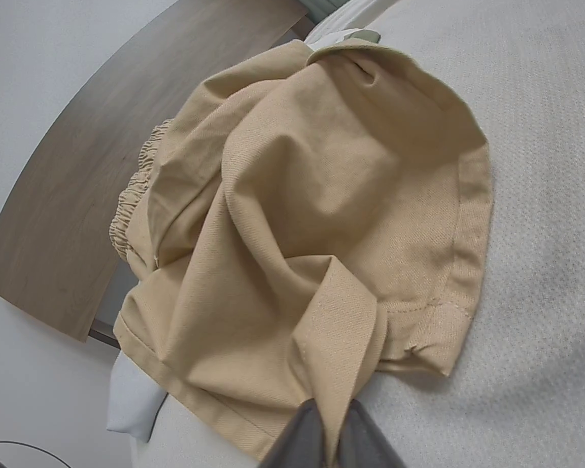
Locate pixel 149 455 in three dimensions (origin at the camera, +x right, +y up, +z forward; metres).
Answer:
(-0.149, -0.209, 0.191)

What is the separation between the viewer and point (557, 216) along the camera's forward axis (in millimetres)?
54

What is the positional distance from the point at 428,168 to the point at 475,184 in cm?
2.2

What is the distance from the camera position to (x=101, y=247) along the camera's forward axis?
2.178 feet

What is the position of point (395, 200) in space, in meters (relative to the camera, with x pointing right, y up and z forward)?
(0.042, 0.015, 0.104)

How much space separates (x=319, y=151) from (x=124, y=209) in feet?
0.59

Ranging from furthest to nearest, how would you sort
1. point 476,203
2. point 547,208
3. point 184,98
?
point 184,98 → point 476,203 → point 547,208

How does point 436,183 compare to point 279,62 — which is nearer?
point 436,183

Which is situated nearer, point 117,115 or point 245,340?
point 245,340

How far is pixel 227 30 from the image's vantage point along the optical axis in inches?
33.29

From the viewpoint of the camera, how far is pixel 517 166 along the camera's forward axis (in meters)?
0.07

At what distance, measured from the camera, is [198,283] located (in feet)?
0.29

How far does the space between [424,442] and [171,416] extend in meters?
0.22

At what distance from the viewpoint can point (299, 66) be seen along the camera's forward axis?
0.13m

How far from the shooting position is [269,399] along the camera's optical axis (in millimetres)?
83

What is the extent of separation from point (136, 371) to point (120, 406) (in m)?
0.04

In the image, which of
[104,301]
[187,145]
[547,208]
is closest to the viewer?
[547,208]

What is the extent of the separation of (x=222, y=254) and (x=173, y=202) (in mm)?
37

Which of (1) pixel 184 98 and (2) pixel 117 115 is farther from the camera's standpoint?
(1) pixel 184 98

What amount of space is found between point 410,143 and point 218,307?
10.1 centimetres

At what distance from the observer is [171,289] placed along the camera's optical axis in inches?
4.35

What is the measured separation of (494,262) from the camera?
0.07m

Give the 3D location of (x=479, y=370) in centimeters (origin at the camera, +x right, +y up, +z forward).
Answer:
(5.1, -3.7, 5.5)
